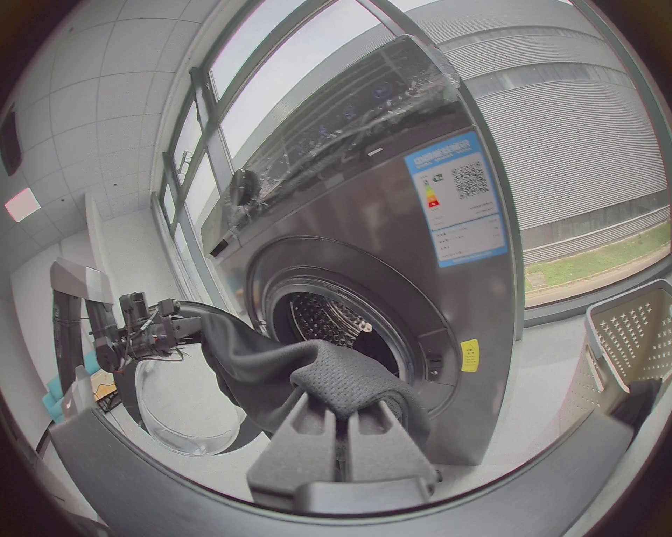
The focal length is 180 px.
is the spot at x=179, y=289 further away than 150 cm from cam
1) Yes
2) No
1) Yes
Of the two, the spot at x=333, y=271 and the spot at x=247, y=288, which one is farther back?
1) the spot at x=333, y=271
2) the spot at x=247, y=288
2) the spot at x=247, y=288
I need to know: is the spot at x=477, y=160 nearer the camera than the spot at x=371, y=255 is?
1) Yes
2) No
1) Yes
